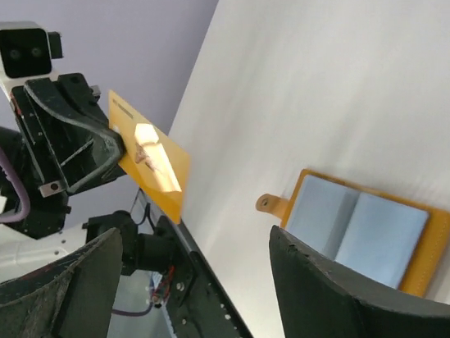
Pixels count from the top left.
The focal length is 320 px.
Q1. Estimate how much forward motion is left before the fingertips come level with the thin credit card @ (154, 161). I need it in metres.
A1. Around 0.060 metres

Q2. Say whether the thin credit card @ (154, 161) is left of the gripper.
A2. Yes

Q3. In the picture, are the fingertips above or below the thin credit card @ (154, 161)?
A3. Below

